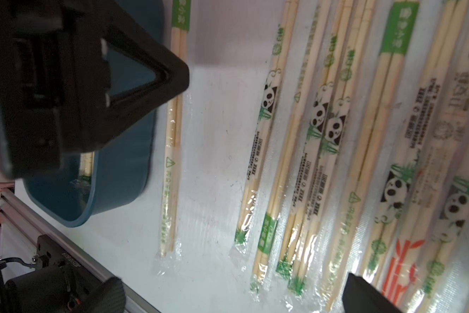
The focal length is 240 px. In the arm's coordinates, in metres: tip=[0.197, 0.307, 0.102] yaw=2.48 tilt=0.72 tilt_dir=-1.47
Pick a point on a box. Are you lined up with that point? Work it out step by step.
Box: at (130, 148)
Going straight down, the gripper lands at: (304, 235)
Gap right in the picture ≈ -0.154 m
Gap up in the picture ≈ 0.060 m
Picture right, in the arm's axes = (cos(yaw), sin(yaw)) = (cos(2.48), sin(2.48)) = (-0.789, 0.614)
Picture up, in the arm's axes = (-sin(yaw), cos(yaw)) = (-0.614, -0.789)
Move = gap right * picture right + gap up * picture up = -0.154 * (-0.789, 0.614) + 0.060 * (-0.614, -0.789) = (0.085, -0.142) m
New position = tip + move = (0.197, 0.307) + (0.085, -0.142) = (0.282, 0.165) m
Length of the move = sqrt(0.085^2 + (-0.142)^2) = 0.165 m
Lined up (within 0.02 m)? 0.165 >= 0.02, so no
